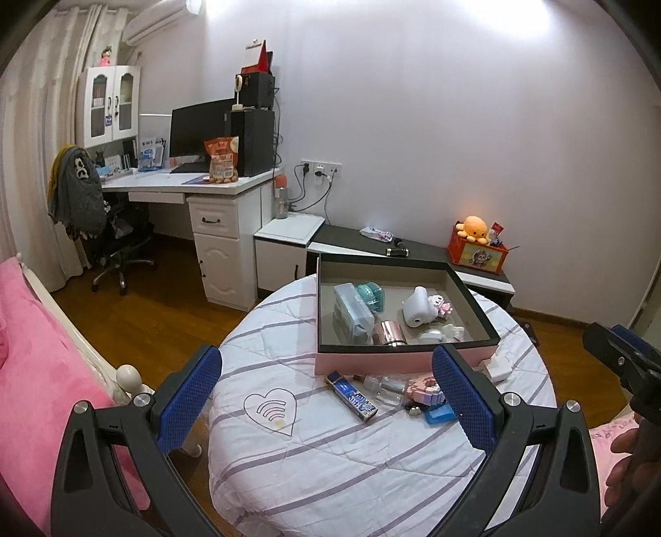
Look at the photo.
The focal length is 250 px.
1. Who is nearer to the camera, the spot at (481, 358) or the spot at (263, 257)?
the spot at (481, 358)
2. Identify whichever of the spot at (178, 124) and the spot at (438, 91) lies farther from the camera.
the spot at (178, 124)
3. What's the distance to the spot at (356, 70) from the camera position?
3.6 ft
4. Depth to the spot at (248, 283), please.
4.5 ft
5. How far does the camera sit from the spot at (303, 251)?
4.3 ft
6. How far does the spot at (356, 70) sit from the spot at (303, 251)?
3.5 ft
7. I need the actual distance from the spot at (438, 91) to the spot at (178, 124), not the on-screen one.
5.3 ft
